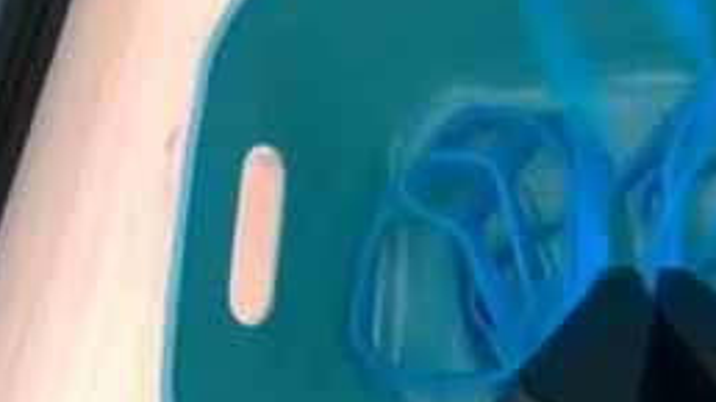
- In this picture, how far from the camera is the spot at x=492, y=264, in cm?
= 18.3
- how about the spot at x=428, y=140, is it farther than 41 cm from the camera
= Nope.
- What's the range from the camera to the spot at x=487, y=48, in cm?
= 18.4
- In this picture, how far from the camera is the spot at x=484, y=322, in cm?
= 18.3
